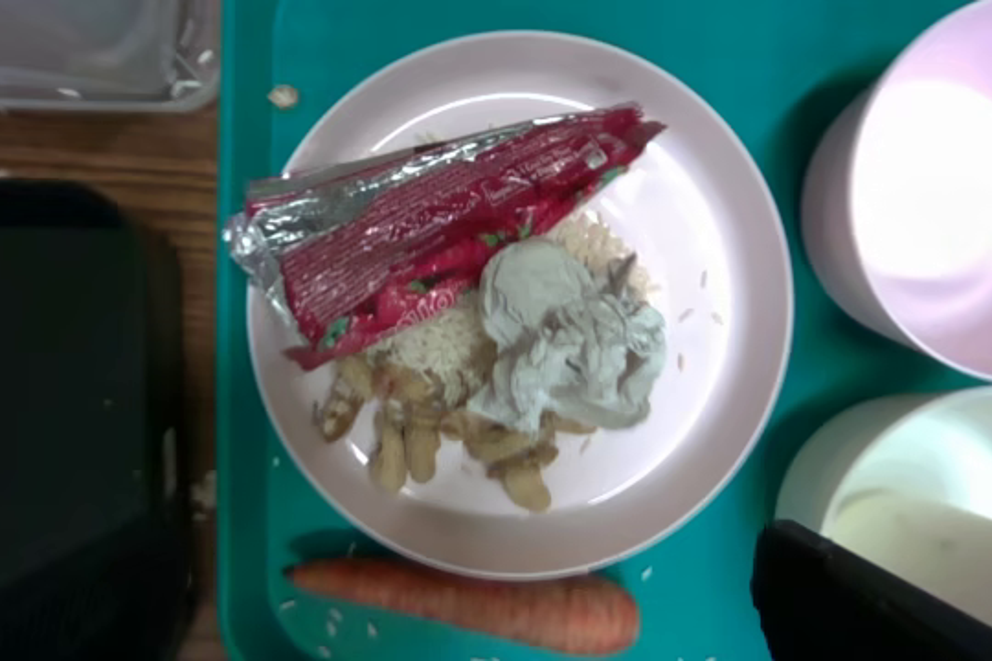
<question>how far forward along the approach axis is the red foil wrapper at [432, 219] relative to the finger tips
Give it in millimeters.</question>
<answer>103</answer>
<question>quick one: wrist camera frame, up or down for the fingers to point at the carrot at [471, 606]</question>
<answer>down</answer>
<question>Give the straight-line distance between the crumpled grey tissue at [572, 349] and the tool tip. Give it in millimeters.</question>
<answer>79</answer>
<question>Along the viewing direction, how far away is the white plate at [711, 276] in millimeters?</question>
<answer>221</answer>
<question>Distance and direction, both horizontal and vertical, from the gripper's aim to the red foil wrapper at [432, 219] in millimeters?</question>
<answer>left 11; up 24</answer>
<question>How far forward along the gripper's pointing direction does the carrot at [471, 606] sit relative to the gripper's fingertips in millimeters?</question>
<answer>77</answer>
